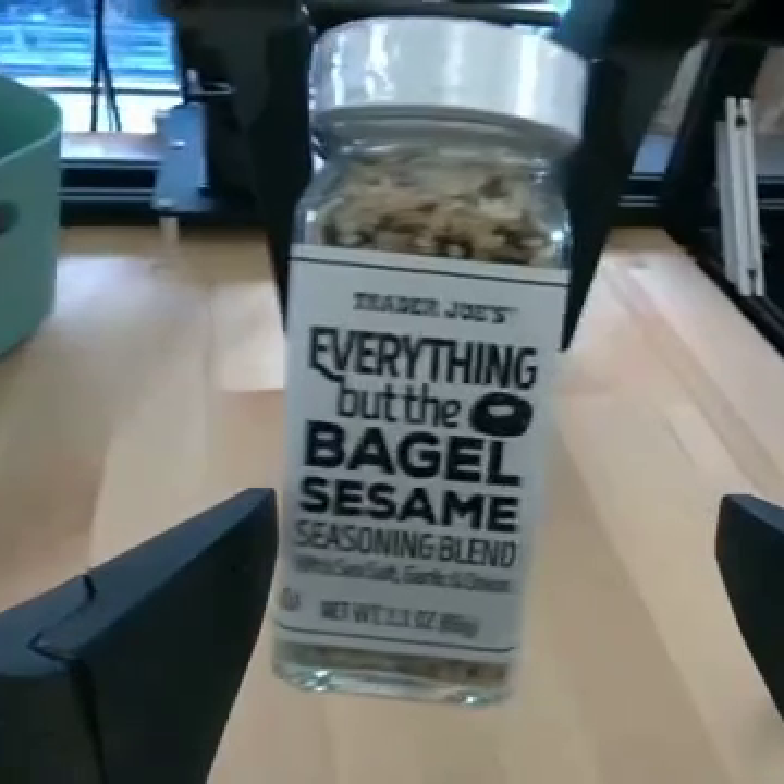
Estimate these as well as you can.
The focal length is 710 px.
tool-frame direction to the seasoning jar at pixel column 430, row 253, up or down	up
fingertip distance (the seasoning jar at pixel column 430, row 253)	43 millimetres
